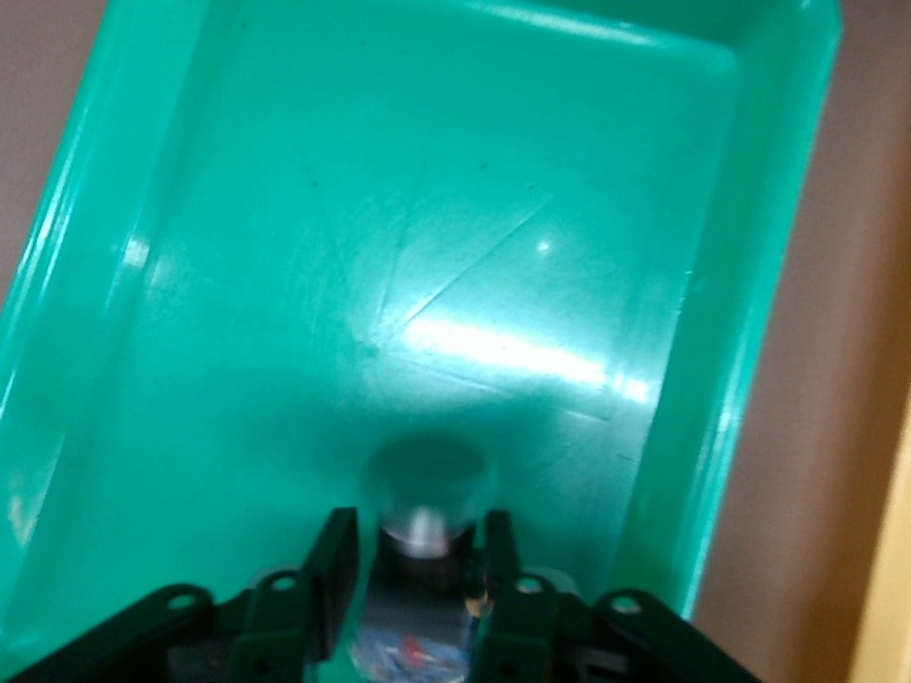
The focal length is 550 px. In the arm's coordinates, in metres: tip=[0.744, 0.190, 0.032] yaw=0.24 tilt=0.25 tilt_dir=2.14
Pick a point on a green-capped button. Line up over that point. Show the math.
Green-capped button: pixel (424, 491)
Spot straight below the gripper: (422, 544)
Gap right in the picture ≈ 0.002 m
Gap up in the picture ≈ 0.017 m
Picture right, in the arm's axes = (cos(yaw), sin(yaw)) = (cos(0.24), sin(0.24)) = (0.971, 0.238)
Picture up, in the arm's axes = (-sin(yaw), cos(yaw)) = (-0.238, 0.971)
Move = gap right · picture right + gap up · picture up = 0.002 · (0.971, 0.238) + 0.017 · (-0.238, 0.971) = (-0.002, 0.017) m
Goal = tip + move = (0.744, 0.190) + (-0.002, 0.017) = (0.742, 0.207) m
Distance to move = √((-0.002)² + 0.017²) = 0.017 m
Already lined up (within 0.02 m)? 0.017 < 0.02, so yes
